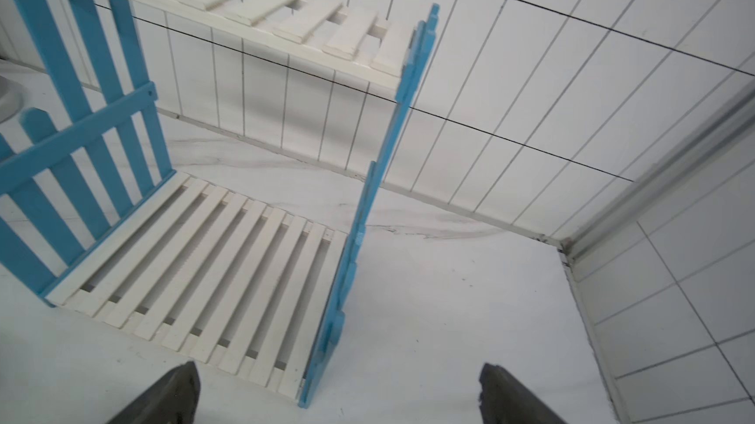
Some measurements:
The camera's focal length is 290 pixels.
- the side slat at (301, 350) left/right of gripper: Left
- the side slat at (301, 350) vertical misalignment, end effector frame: 7 inches down
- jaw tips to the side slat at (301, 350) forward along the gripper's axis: 7 inches
